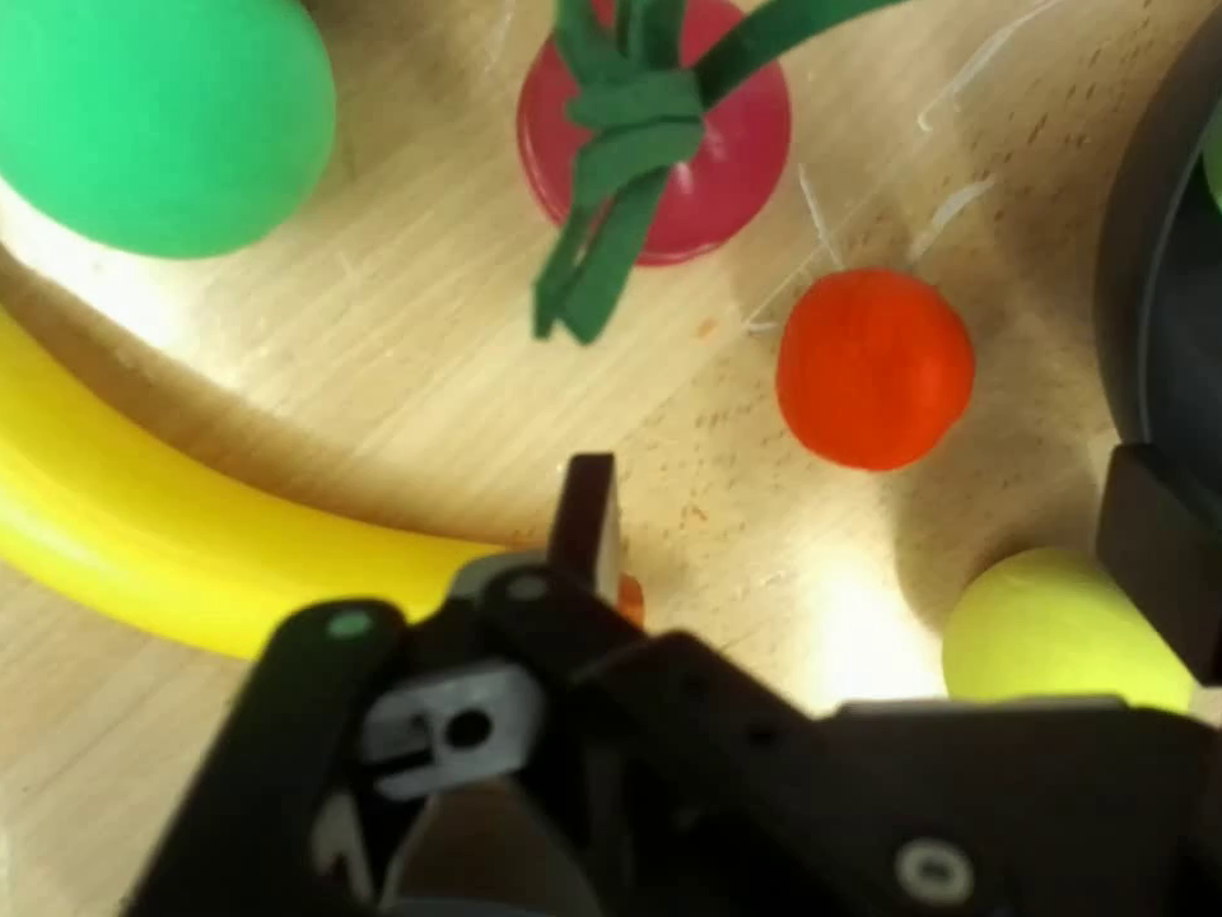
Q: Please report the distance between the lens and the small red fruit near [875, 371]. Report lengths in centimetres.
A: 17.5 centimetres
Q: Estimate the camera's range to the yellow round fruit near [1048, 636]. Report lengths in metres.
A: 0.219 metres
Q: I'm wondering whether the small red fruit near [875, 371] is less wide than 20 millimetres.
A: Nope
